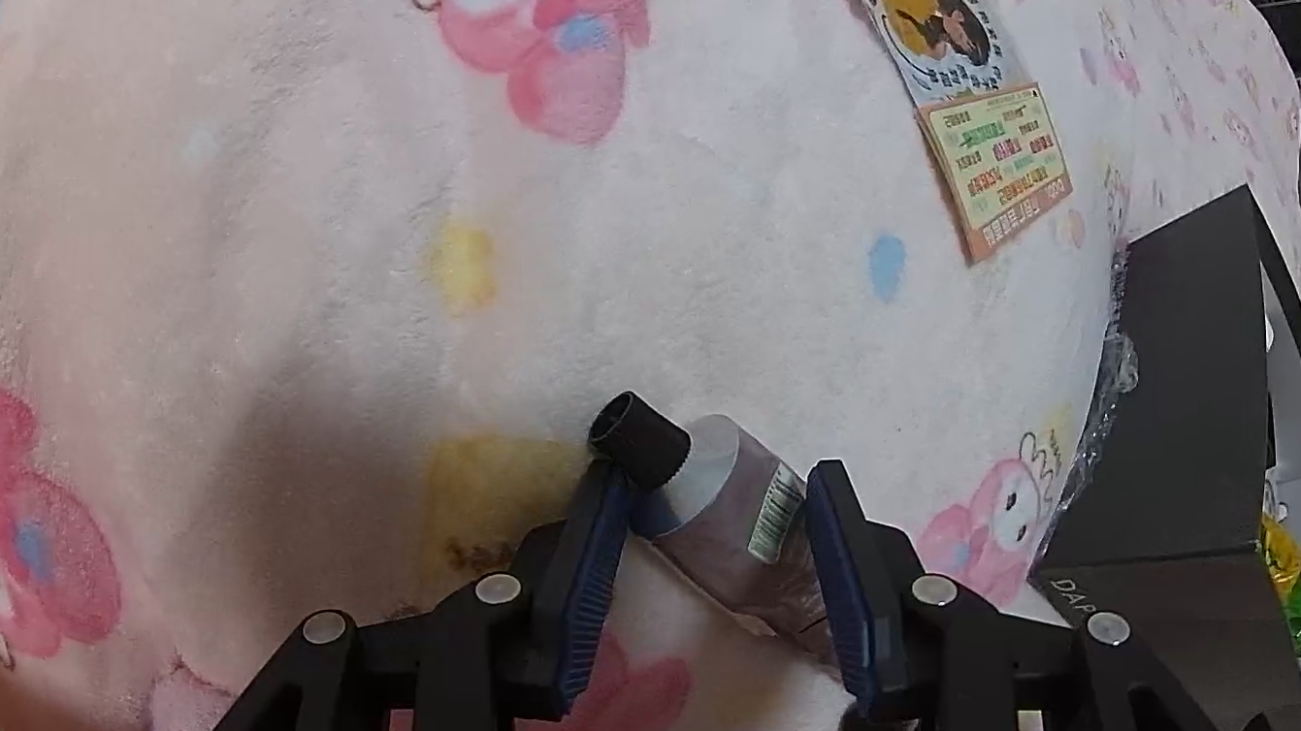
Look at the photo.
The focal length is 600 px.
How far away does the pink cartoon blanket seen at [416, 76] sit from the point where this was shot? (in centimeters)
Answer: 10.0 centimeters.
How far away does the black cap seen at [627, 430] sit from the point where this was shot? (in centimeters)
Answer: 10.9 centimeters.
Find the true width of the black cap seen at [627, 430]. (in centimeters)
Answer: 1.2 centimeters.
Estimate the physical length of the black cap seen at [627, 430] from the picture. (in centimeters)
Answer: 1.9 centimeters.
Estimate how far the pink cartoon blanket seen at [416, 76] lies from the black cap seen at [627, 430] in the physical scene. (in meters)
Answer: 0.081 meters.
